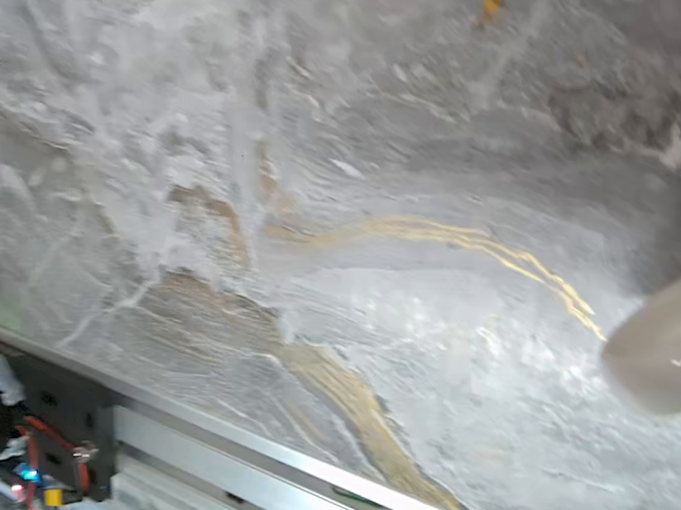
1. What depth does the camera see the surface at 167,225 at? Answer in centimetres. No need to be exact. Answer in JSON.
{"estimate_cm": 28}
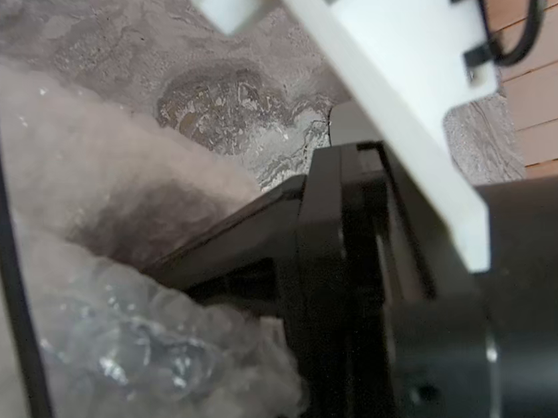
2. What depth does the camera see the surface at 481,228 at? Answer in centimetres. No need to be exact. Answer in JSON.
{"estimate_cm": 8}
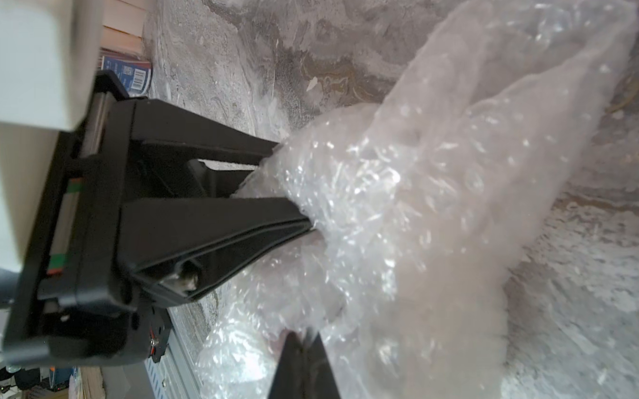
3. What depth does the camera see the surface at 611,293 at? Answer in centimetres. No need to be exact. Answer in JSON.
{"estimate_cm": 13}
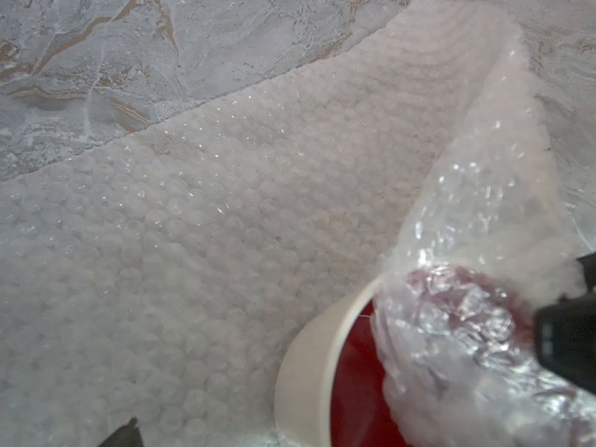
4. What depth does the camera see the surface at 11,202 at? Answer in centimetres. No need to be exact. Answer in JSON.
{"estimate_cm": 16}
